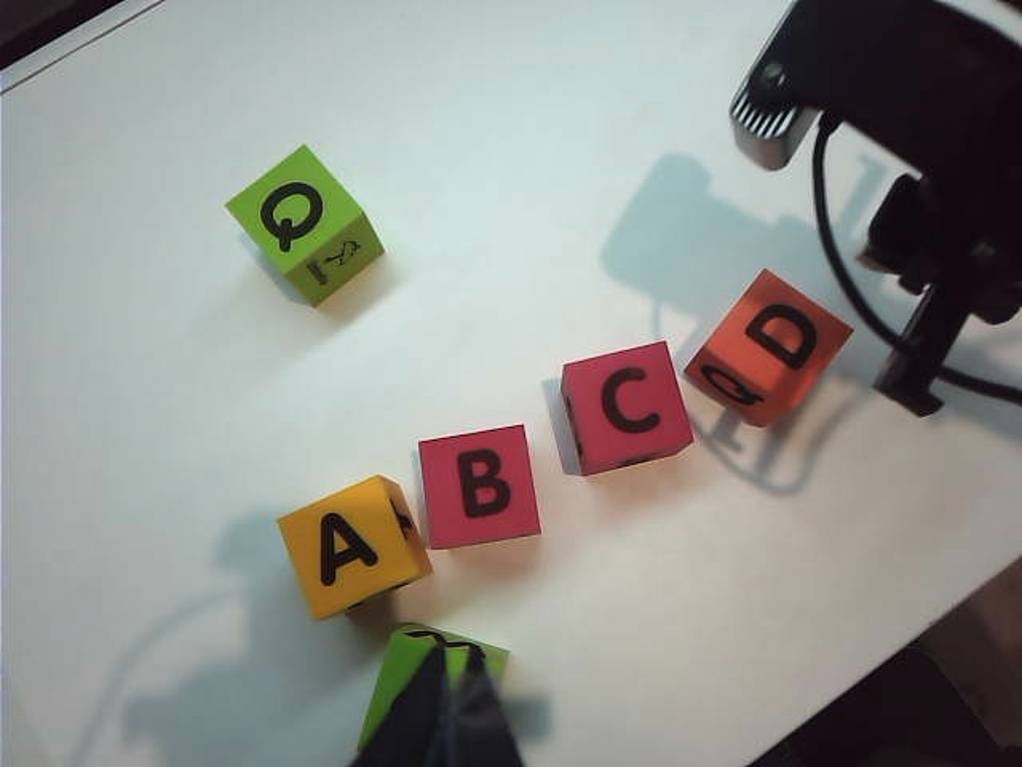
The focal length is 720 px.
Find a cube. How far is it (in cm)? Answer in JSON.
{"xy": [775, 342], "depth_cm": 34.1}
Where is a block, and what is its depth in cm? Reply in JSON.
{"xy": [310, 227], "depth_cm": 36.5}
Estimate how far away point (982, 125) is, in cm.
22.4
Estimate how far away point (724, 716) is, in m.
0.355
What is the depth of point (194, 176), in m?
0.429
